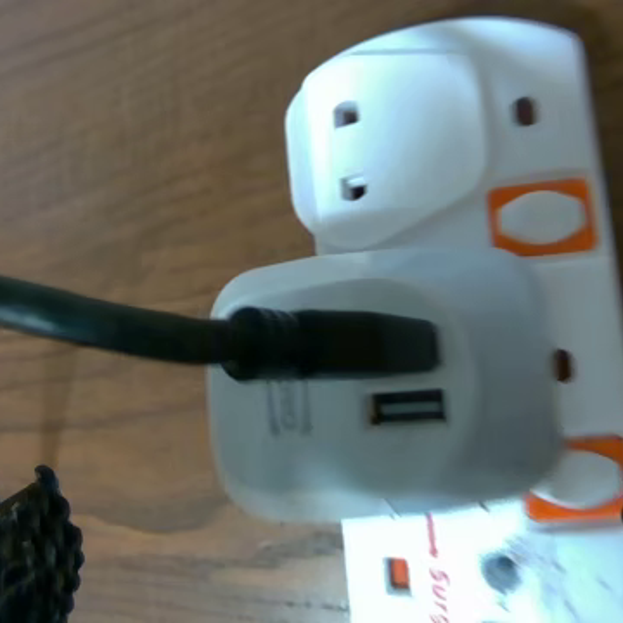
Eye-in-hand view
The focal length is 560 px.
Operator: how to center the jaws on the white plug at pixel 436,440? left or right, up or down, how much
(in centimeters)
Robot: 1.7 right, 1.5 up
Operator: What's the camera depth reading for the white plug at pixel 436,440? (in centimeters) Leave out the unit.
Robot: 8.9
